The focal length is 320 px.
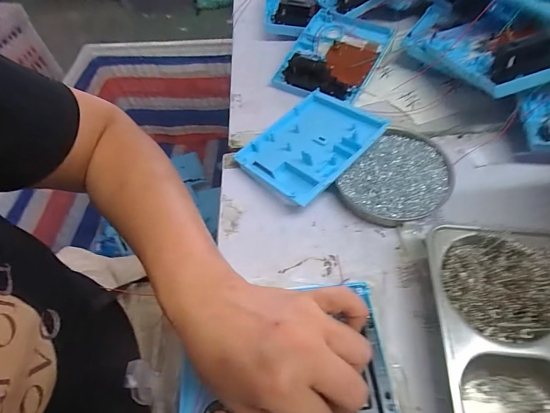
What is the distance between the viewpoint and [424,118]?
17.28 inches

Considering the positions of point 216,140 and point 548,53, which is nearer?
point 548,53

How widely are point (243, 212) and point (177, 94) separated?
0.94 m

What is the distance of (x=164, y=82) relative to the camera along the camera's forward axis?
114.6 cm

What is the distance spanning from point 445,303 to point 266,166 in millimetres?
249

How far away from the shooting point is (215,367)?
20.1 cm

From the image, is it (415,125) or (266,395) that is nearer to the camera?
(266,395)

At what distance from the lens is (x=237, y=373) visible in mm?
188

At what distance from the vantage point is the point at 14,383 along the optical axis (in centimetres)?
18.9

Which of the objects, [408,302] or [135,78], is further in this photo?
[135,78]

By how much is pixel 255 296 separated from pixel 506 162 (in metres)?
0.38

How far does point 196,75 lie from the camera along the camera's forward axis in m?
1.13

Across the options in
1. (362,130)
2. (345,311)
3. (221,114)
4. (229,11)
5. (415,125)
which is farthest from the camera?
(229,11)

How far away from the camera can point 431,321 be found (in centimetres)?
30.9

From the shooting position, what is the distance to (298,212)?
382 mm

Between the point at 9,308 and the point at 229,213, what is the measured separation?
228 mm

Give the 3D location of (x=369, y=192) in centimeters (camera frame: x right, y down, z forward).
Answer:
(11.2, -1.6, 38.1)

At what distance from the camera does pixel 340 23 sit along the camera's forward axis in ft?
1.72

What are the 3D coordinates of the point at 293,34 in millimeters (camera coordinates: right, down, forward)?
(32, -294, 552)

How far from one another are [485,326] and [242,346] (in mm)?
211

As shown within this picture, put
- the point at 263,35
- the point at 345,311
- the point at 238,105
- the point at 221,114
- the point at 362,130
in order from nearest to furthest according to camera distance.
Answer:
1. the point at 345,311
2. the point at 362,130
3. the point at 238,105
4. the point at 263,35
5. the point at 221,114

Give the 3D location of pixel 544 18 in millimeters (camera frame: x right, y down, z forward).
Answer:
(334, -233, 390)

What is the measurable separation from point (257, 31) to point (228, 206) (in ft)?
1.20
